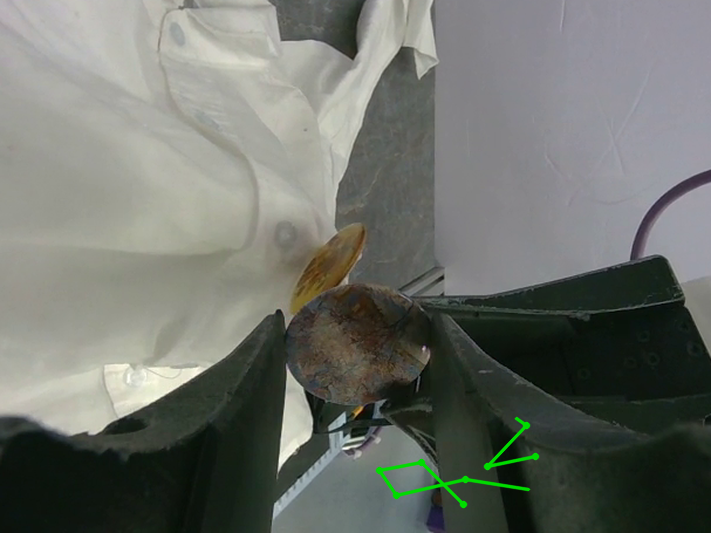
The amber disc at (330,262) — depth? ~19.5 cm
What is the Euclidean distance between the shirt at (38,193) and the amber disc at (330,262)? ~9.7 cm
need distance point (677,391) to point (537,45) ~61.7 cm
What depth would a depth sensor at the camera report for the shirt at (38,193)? ~14.7 cm
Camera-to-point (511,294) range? ~18.4 cm
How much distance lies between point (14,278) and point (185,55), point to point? ~15.0 cm
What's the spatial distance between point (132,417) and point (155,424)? ~0.9 cm
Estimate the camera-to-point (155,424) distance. ~7.4 cm
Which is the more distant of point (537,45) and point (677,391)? Point (537,45)
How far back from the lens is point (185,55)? ~27.5 cm
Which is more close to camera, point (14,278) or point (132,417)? Point (132,417)
